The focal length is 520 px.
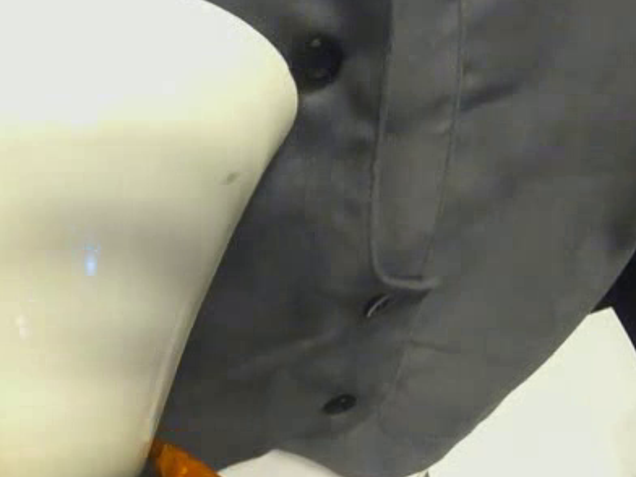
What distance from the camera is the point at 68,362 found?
0.316 ft

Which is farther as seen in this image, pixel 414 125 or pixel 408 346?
pixel 408 346

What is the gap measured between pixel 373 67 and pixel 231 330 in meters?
0.121

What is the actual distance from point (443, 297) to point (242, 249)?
0.115 m

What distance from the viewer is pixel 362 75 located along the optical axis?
163mm

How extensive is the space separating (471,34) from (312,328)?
0.145 meters

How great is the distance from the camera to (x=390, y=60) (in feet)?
0.534

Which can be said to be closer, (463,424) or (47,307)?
(47,307)

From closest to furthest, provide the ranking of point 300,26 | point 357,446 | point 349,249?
point 300,26 → point 349,249 → point 357,446

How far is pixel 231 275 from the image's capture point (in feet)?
0.599

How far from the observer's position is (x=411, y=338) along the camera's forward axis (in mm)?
256

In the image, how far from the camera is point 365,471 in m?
0.330

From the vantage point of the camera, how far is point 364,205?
0.191 metres

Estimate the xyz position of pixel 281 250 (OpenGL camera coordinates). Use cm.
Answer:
(-1.3, -0.5, -18.8)

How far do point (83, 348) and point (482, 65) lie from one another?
0.553 ft

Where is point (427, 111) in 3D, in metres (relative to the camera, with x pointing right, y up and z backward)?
(0.043, 0.049, -0.179)

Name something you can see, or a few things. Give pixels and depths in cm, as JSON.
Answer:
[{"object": "white garment steamer", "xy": [65, 226], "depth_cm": 9.6}]

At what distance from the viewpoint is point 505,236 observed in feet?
0.771
